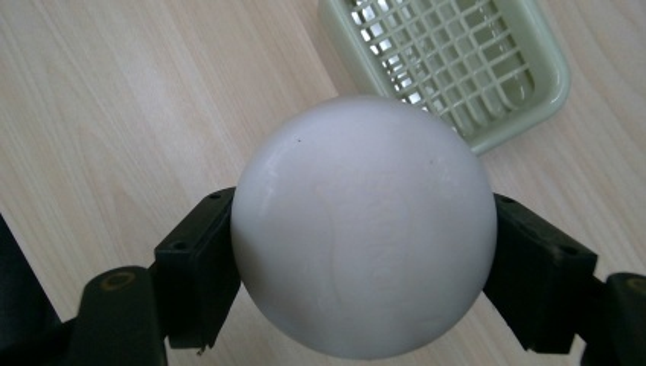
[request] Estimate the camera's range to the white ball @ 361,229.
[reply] The white ball @ 361,229 sits about 0.070 meters away.
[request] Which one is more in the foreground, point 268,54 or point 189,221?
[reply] The closer one is point 189,221.
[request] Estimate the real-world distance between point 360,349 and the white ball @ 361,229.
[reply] 0.029 meters
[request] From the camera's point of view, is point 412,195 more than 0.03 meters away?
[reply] Yes
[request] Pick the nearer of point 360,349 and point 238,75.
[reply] That would be point 360,349.
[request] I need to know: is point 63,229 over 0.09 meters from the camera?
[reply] Yes
